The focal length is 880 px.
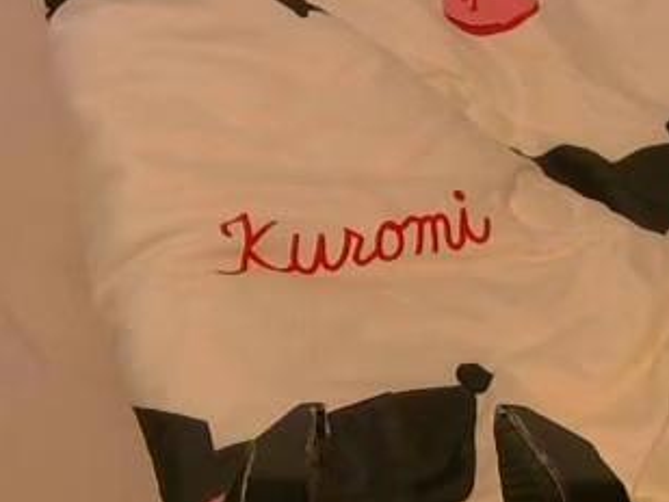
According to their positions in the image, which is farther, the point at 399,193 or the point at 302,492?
the point at 399,193

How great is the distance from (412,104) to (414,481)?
243 mm

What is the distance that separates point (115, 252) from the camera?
0.49 meters

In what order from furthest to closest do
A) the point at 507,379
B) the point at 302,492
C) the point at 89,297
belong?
the point at 89,297, the point at 507,379, the point at 302,492

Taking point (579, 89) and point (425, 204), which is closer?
point (425, 204)

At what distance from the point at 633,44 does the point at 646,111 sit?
6.7 centimetres

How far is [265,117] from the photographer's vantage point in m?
0.52

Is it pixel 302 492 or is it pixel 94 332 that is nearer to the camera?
pixel 302 492

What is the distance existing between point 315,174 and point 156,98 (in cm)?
10.7

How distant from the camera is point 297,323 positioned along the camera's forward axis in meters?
0.45

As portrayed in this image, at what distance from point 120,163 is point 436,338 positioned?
0.21 meters

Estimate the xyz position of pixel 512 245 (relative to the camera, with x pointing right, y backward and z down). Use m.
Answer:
(0.100, -0.498, -0.002)

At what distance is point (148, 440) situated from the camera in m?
0.42

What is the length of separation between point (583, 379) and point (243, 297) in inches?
6.98

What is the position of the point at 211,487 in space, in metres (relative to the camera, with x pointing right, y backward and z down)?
(-0.055, -0.389, 0.106)

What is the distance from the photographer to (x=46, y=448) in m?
0.48

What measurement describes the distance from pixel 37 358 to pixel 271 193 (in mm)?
167

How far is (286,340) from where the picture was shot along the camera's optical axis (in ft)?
1.44

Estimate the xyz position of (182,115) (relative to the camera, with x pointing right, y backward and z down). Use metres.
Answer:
(-0.088, -0.520, -0.078)

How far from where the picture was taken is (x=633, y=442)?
412 mm

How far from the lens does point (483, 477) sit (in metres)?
0.40

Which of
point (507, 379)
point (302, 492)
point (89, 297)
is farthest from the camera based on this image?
point (89, 297)

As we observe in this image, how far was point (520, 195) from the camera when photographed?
522 millimetres
